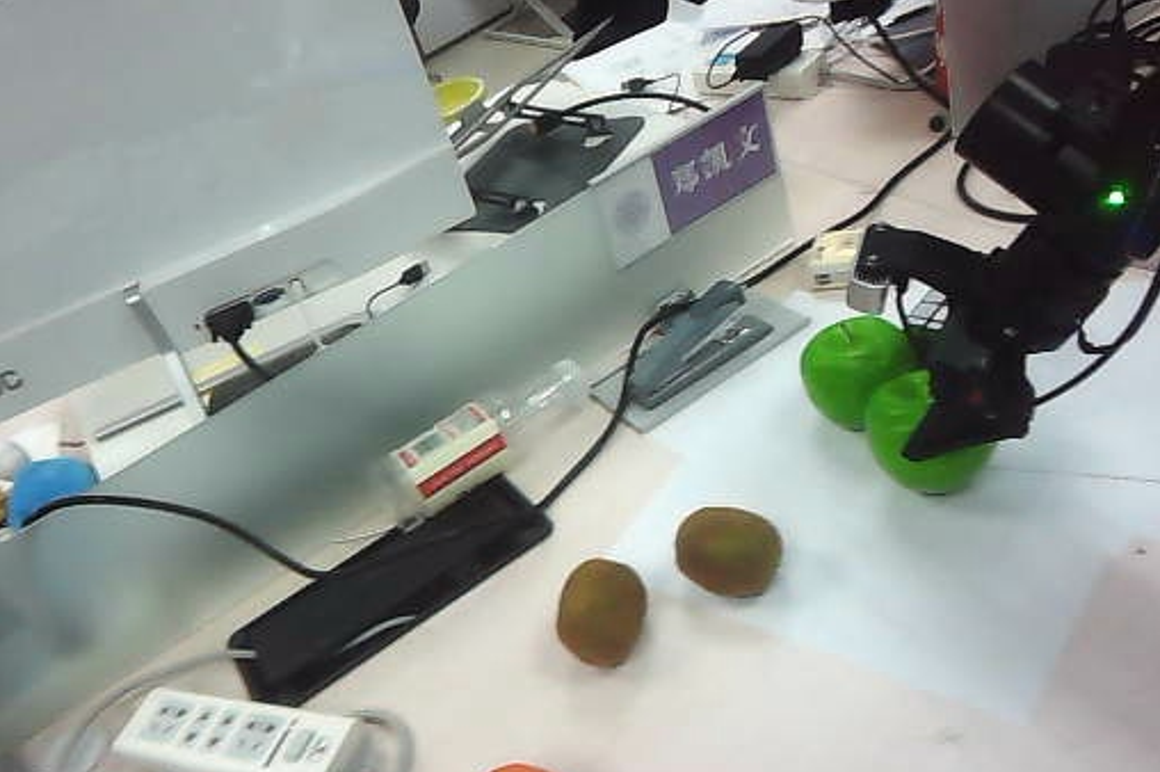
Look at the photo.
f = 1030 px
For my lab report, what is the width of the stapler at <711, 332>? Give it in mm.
Approximately 53 mm.
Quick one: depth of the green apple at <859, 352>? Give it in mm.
742 mm.
